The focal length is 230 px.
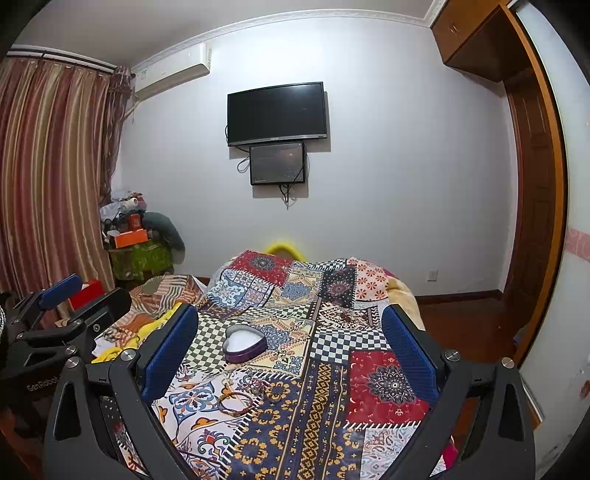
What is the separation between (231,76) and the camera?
1474 millimetres

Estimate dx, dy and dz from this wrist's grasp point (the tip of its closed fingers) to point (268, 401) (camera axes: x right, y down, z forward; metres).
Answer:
(-0.032, 0.218, 0.177)

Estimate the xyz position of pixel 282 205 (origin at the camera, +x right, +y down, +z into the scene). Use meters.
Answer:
(-0.035, -0.289, 1.672)

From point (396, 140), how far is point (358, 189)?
480mm

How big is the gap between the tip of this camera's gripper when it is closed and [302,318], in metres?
0.51

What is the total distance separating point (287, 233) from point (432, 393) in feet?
5.48

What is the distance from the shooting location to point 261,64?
140.9 cm

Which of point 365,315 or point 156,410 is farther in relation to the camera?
point 365,315

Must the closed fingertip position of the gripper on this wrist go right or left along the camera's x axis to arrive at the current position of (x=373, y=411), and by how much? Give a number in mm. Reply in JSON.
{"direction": "right", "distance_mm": 141}

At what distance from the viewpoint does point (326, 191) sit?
1589 millimetres

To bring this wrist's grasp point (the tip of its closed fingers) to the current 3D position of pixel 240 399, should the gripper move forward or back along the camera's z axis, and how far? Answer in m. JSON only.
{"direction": "forward", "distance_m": 0.175}

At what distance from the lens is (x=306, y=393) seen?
324 millimetres

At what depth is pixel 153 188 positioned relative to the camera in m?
1.83

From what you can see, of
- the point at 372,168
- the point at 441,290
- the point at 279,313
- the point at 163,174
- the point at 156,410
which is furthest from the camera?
the point at 163,174

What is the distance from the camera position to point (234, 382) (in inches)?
13.74

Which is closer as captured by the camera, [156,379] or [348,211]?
[156,379]

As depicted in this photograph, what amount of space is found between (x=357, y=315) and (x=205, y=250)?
152.0 cm

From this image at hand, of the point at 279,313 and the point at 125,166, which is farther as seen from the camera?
the point at 125,166

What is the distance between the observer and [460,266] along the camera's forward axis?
1.51 m

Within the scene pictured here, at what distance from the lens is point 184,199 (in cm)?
180.2

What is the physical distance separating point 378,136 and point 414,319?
130.2cm

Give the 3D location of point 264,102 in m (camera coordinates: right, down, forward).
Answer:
(-0.169, -1.035, 1.427)

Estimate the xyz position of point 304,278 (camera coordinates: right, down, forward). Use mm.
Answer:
(73, 146, 952)

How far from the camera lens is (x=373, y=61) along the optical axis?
1248 millimetres

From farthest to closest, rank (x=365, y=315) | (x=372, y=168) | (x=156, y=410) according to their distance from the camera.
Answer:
(x=372, y=168), (x=365, y=315), (x=156, y=410)

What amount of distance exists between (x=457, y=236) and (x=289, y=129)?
5.062 ft

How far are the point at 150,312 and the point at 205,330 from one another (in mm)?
709
